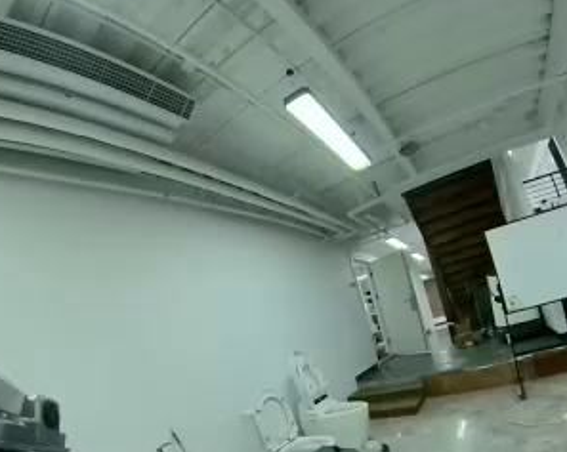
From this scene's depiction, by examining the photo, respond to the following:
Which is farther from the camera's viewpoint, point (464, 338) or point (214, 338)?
point (464, 338)

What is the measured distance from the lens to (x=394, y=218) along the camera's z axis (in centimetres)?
452.7

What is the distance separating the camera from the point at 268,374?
2444mm

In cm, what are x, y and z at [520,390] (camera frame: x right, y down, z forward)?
(224.7, 145.8, 186.2)

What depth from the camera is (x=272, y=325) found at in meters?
2.784

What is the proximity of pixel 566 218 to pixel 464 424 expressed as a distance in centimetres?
220.7

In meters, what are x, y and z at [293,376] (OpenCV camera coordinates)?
(0.052, 1.377, 2.432)

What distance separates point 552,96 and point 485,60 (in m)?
0.900

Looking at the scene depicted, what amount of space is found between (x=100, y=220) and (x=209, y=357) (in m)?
1.297

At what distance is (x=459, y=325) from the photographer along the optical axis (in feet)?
12.481

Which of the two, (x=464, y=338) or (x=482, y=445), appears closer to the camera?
(x=482, y=445)

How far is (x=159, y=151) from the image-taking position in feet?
7.227

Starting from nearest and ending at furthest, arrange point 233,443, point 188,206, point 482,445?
point 482,445 → point 233,443 → point 188,206

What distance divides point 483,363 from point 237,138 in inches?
134.17

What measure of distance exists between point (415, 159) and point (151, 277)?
9.876ft

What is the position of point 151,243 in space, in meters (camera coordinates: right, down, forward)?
(-1.059, 0.104, 2.327)

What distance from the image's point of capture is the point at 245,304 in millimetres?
2693

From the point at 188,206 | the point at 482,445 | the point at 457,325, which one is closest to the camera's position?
the point at 482,445

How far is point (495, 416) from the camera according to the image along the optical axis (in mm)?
1603

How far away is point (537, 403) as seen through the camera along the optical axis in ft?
4.908

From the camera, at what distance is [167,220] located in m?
2.534

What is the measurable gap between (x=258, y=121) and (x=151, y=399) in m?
2.299
